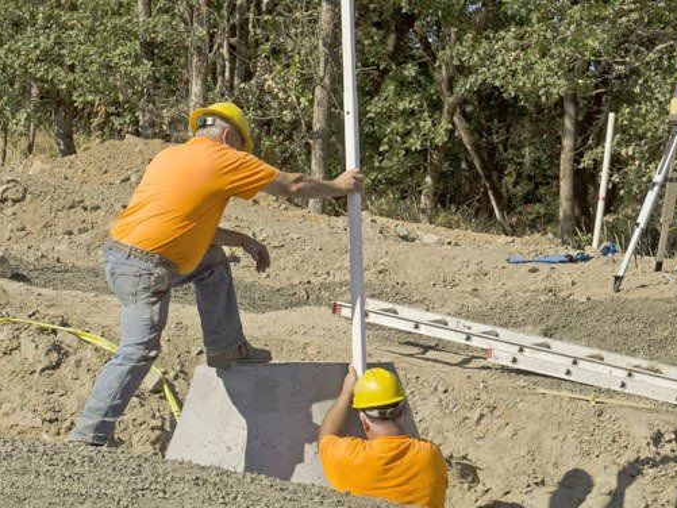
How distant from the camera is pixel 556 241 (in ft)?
56.6

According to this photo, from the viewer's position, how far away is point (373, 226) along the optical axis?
52.3 feet

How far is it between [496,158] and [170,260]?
1854 centimetres

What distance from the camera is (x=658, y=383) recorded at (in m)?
8.81

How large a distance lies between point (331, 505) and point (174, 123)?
15.9m

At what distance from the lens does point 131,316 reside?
684 cm

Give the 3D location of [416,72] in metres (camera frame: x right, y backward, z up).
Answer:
(1.26, -22.83, 2.92)

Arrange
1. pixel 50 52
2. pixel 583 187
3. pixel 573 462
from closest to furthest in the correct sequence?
pixel 573 462 → pixel 50 52 → pixel 583 187

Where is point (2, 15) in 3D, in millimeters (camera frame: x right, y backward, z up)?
(-5077, -21248, 3600)

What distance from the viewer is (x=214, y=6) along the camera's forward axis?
20502mm

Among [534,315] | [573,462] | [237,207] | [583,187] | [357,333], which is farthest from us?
[583,187]

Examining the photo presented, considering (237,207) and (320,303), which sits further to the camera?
(237,207)

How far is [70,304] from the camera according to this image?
10.4 meters

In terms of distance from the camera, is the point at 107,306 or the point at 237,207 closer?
the point at 107,306

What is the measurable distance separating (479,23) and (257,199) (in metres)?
5.88

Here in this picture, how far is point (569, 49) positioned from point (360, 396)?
12125 millimetres

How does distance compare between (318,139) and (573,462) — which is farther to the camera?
(318,139)

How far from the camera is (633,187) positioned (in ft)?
62.6

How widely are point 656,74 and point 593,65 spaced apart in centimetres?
225

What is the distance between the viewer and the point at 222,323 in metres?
7.41

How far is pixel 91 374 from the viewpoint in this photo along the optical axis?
29.5 feet

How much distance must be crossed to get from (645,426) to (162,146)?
433 inches

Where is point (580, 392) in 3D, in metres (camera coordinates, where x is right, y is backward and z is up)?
(1.66, -9.77, -0.95)
